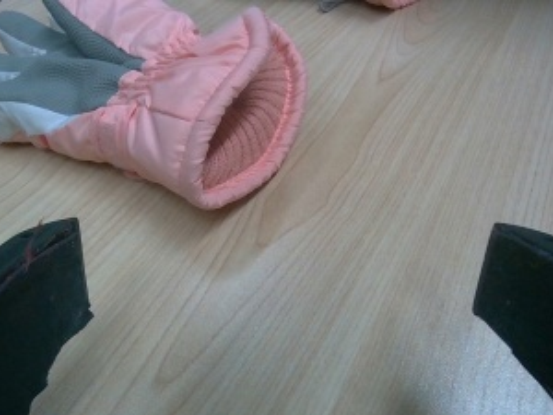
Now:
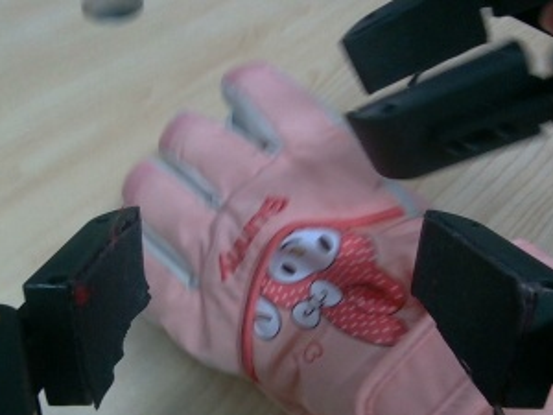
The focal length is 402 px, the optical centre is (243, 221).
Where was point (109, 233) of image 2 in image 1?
on the gripper
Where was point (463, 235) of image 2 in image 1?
on the gripper
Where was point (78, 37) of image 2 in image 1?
out of view
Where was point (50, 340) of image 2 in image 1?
on the gripper
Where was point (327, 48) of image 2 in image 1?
out of view
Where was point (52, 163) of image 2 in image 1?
out of view
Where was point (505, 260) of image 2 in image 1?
on the gripper
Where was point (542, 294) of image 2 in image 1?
on the gripper
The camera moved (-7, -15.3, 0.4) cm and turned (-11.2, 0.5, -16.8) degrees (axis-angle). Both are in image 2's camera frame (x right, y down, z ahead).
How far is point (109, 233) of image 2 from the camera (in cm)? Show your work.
In image 1: it moves with the camera, so can't triangulate
Estimated depth ≈ 8.3 cm
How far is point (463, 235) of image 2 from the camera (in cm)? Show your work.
In image 1: it moves with the camera, so can't triangulate
Estimated depth ≈ 8.0 cm
